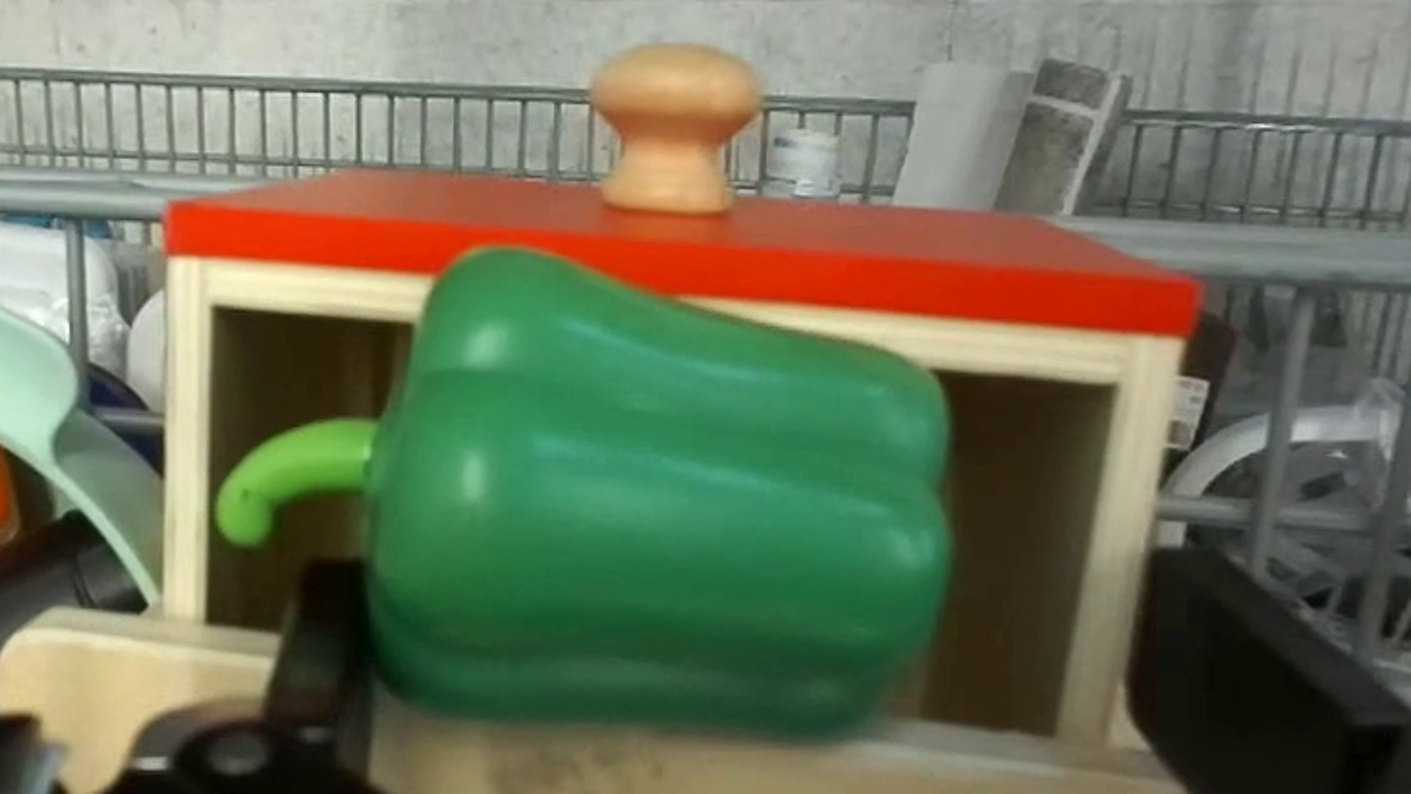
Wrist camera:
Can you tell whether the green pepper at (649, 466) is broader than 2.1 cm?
Yep.
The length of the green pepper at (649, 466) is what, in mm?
Approximately 73 mm.
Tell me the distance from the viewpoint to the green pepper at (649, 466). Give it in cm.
Approximately 13.5 cm.
